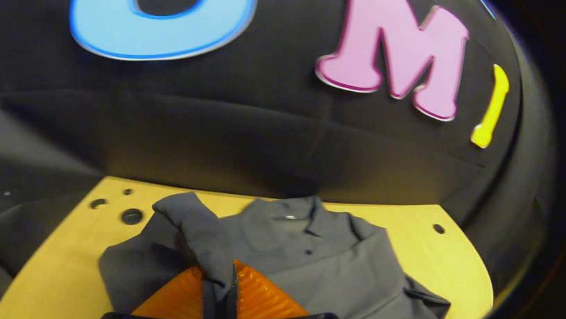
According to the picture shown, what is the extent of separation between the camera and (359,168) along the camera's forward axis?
473mm

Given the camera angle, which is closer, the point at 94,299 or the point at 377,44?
the point at 94,299

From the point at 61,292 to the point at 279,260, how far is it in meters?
0.37

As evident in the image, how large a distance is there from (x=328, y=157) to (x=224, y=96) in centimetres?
23.8

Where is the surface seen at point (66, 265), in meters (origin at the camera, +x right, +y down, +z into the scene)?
(-0.328, 0.200, 0.185)

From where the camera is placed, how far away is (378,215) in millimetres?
557

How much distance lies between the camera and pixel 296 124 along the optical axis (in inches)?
14.71

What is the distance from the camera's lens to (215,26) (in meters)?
0.24

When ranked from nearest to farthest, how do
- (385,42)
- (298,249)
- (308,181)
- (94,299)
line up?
(94,299) → (385,42) → (298,249) → (308,181)

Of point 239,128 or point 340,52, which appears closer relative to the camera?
point 340,52

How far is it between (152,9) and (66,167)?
448mm

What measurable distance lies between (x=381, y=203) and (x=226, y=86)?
532 millimetres

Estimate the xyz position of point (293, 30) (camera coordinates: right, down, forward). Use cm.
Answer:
(2.9, -20.8, 27.4)

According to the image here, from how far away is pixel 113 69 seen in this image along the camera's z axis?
0.24 meters

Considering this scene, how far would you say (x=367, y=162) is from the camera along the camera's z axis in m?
0.47

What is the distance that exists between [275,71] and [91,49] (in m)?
0.29

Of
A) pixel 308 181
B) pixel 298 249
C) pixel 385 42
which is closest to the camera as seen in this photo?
pixel 385 42

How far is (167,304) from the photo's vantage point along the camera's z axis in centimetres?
7.4

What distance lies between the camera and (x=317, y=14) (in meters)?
0.26

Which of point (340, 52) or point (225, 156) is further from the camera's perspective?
point (225, 156)

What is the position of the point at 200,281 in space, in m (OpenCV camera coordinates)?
(-0.042, 0.080, 0.103)

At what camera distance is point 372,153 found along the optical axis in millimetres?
449

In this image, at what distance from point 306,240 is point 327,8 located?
45.5 cm
